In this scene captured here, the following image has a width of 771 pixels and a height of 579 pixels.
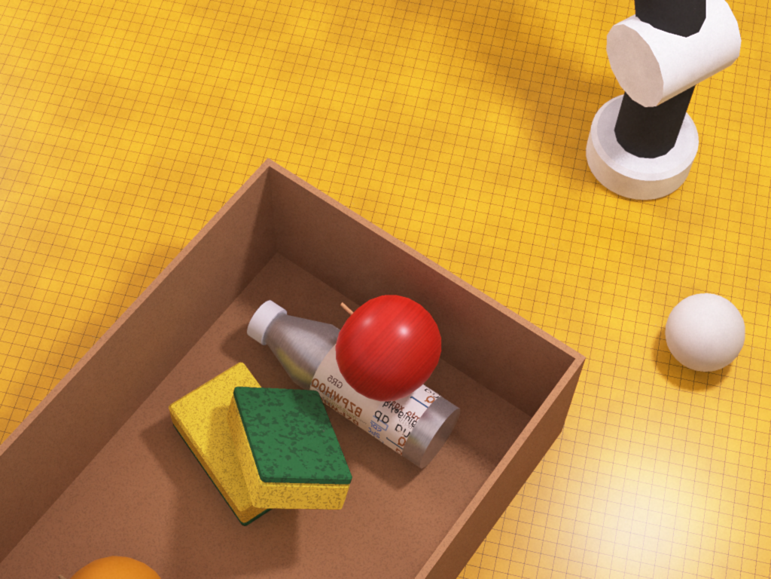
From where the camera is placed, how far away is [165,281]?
0.93 meters

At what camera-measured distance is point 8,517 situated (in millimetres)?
919

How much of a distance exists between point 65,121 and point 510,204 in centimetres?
36.5

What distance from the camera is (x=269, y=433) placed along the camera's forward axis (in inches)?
36.15

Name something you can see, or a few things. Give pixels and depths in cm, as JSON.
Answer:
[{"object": "ball", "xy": [705, 332], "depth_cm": 98.8}]

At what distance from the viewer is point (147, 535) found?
959 millimetres

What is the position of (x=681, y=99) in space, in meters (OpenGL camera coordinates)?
(0.215, 0.138, -1.020)

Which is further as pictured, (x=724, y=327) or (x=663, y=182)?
(x=663, y=182)

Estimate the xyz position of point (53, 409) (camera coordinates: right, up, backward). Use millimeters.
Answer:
(-211, -76, -888)

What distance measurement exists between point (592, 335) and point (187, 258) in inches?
12.28

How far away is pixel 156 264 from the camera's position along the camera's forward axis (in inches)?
42.01

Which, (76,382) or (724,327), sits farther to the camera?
(724,327)

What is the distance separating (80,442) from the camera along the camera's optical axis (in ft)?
3.12

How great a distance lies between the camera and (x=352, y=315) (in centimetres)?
92.9

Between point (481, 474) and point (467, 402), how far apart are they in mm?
56

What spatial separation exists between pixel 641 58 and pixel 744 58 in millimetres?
235

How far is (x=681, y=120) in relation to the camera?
105.2cm

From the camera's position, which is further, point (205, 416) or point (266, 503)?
point (205, 416)
